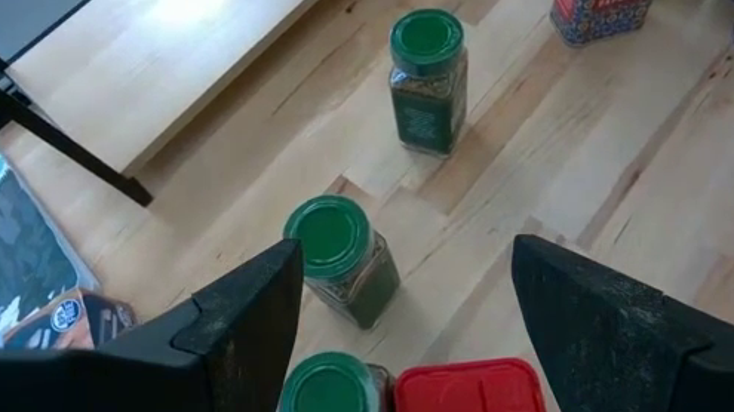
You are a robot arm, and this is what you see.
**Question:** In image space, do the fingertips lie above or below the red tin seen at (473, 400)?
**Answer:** above

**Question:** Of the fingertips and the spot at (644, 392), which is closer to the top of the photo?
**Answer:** the fingertips

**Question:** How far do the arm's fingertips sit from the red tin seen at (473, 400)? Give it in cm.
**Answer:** 13.9 centimetres

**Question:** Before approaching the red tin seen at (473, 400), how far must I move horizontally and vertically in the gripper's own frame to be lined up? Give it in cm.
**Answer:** right: 4.2 centimetres; down: 11.3 centimetres

